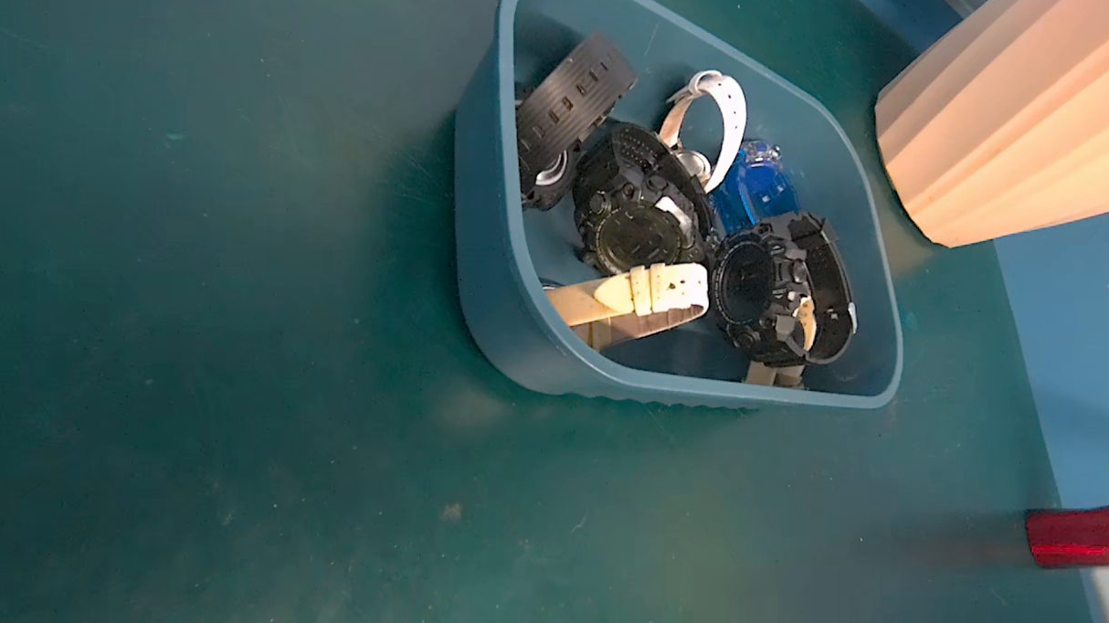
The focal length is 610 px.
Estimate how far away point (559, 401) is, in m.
0.258
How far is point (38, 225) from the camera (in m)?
0.169
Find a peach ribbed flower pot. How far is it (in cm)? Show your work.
Location: (1035, 127)
Opposite edges: (983, 5), (1072, 220)
Size in the image = sqrt((1072 - 983)^2 + (220 - 5)^2) = 233 px
Physical size ≈ 17.0 cm
Depth = focal length * physical size / size in the image = 610 * 17.0 / 233 = 44.5 cm
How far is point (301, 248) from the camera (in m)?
0.210
